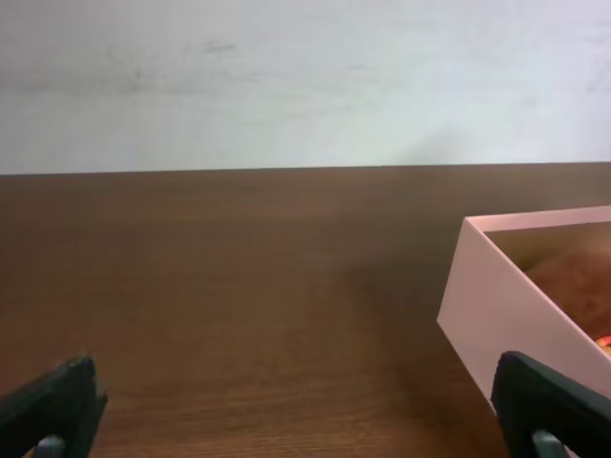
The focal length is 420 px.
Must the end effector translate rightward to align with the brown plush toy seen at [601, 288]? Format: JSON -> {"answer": true}
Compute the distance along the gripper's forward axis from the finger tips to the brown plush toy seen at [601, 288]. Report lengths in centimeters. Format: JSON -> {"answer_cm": 16.3}
